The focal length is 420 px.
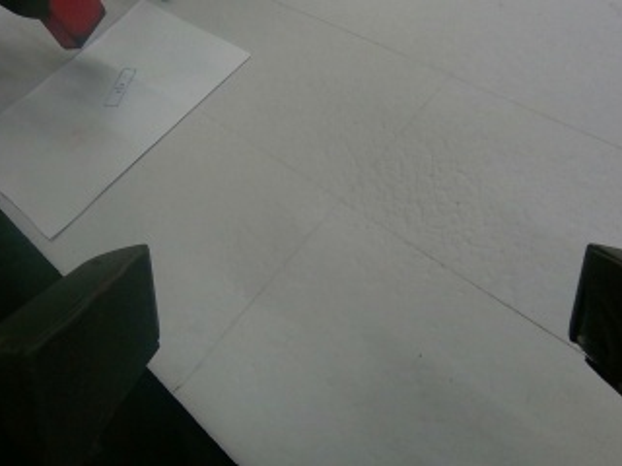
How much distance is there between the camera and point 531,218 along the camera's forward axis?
17.5 centimetres

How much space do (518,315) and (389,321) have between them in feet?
0.161

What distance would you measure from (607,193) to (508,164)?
41 mm

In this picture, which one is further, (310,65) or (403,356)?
(310,65)

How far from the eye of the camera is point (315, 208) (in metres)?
0.196

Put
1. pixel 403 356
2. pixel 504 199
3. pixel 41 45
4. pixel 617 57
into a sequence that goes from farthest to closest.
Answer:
pixel 41 45 > pixel 617 57 > pixel 504 199 > pixel 403 356

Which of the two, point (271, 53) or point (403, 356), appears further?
point (271, 53)

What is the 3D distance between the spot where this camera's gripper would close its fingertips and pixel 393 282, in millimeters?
67

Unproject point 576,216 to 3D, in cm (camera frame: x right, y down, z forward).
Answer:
(11.1, -0.7, 17.2)

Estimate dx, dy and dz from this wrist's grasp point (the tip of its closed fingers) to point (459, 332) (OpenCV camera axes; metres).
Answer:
(0.045, 0.032, 0.048)

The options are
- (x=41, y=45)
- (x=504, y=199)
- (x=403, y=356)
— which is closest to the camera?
(x=403, y=356)

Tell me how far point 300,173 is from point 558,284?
0.399ft

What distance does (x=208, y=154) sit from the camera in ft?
0.725

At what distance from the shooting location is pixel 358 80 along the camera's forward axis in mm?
226

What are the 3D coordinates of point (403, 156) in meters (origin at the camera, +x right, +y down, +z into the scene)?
(0.044, -0.037, 0.200)

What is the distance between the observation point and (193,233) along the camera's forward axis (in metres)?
0.202

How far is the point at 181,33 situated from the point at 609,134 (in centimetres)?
24.6

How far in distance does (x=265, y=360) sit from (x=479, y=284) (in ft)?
0.298

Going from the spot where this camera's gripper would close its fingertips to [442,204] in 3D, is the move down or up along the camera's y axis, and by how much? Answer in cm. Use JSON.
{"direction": "up", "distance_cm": 1.9}

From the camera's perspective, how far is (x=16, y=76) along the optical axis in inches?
10.92

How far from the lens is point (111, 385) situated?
0.240ft

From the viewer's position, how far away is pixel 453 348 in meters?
0.159

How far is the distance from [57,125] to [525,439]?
28.1 cm

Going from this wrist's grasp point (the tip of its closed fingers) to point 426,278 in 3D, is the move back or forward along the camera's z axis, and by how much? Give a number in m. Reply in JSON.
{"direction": "forward", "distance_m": 0.060}

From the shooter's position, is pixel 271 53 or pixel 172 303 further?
pixel 271 53

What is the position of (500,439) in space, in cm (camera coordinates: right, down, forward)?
(6.5, 7.1, 14.3)

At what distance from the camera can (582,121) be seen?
0.192 metres
